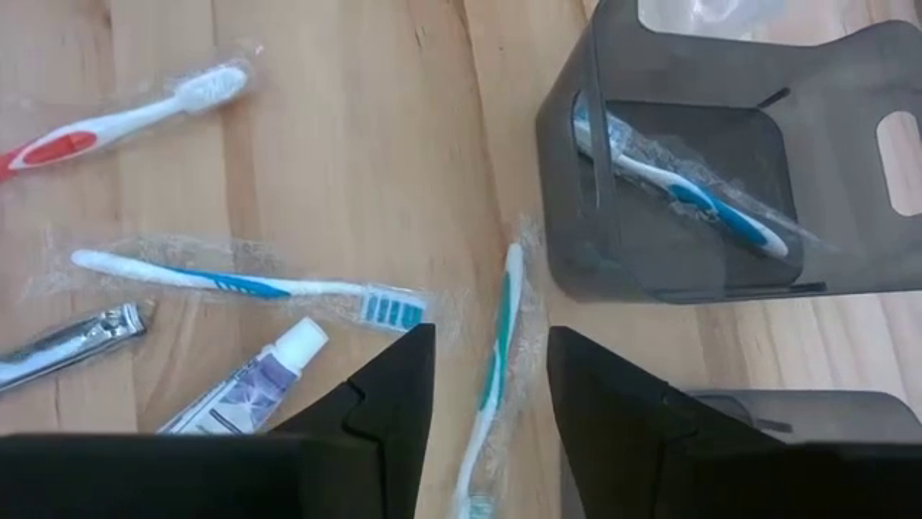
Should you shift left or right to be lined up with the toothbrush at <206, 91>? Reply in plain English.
In this image, the toothbrush at <206, 91> sits on the gripper's left.
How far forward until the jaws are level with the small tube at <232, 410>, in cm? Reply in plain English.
For the fingertips to be even with the small tube at <232, 410>, the arm must advance 6.9 cm.
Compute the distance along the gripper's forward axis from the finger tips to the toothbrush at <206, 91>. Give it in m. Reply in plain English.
To be level with the toothbrush at <206, 91>, the gripper must still advance 0.150 m.
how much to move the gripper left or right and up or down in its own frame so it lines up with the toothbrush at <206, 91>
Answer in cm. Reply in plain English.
The alignment correction needed for the toothbrush at <206, 91> in the gripper frame is 13.5 cm left and 5.4 cm up.
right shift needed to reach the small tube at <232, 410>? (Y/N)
N.
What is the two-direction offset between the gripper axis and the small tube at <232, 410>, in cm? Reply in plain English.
Aligning the claw with the small tube at <232, 410> in the gripper frame takes 10.7 cm left and 7.4 cm down.
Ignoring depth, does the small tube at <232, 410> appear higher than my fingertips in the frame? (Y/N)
N.
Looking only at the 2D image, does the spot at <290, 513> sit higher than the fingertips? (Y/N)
N.
